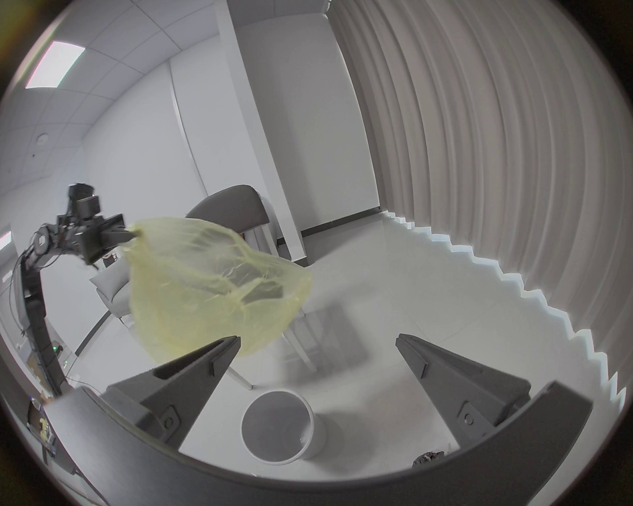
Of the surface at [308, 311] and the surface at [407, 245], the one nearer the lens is the surface at [308, 311].
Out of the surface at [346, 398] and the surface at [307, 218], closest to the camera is the surface at [346, 398].
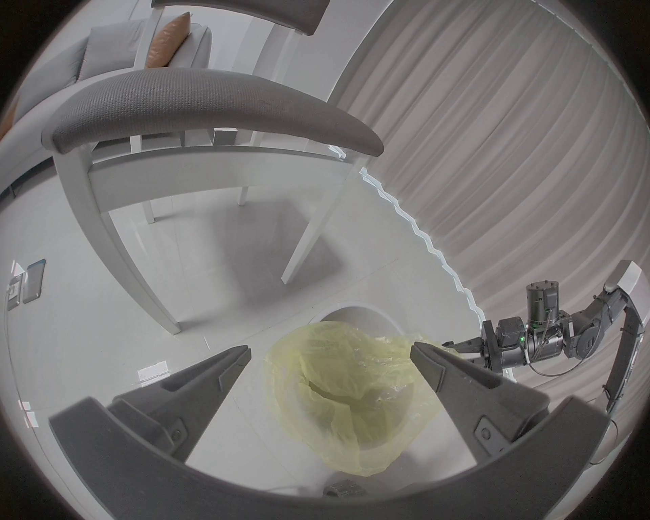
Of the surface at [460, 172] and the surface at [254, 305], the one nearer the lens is the surface at [254, 305].
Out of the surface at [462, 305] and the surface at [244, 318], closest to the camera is the surface at [244, 318].
